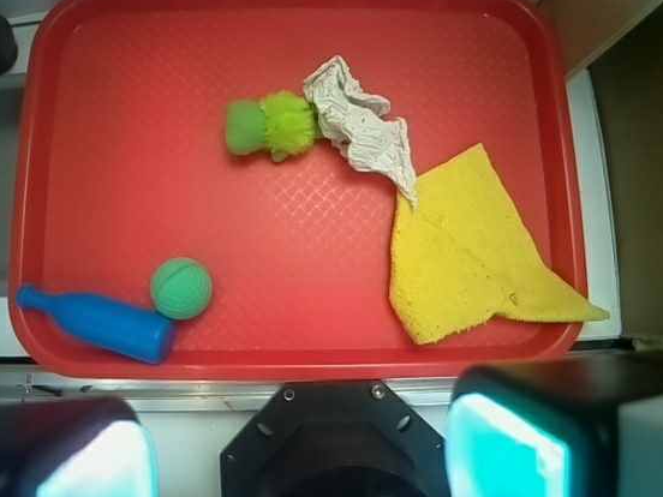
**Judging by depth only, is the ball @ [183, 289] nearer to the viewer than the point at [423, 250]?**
Yes.

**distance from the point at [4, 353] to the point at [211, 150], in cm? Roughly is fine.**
22 centimetres.

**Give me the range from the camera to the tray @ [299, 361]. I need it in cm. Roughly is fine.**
27 centimetres.

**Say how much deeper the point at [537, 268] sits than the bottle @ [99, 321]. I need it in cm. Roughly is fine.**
7 centimetres.

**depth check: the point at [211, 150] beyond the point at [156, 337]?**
Yes.

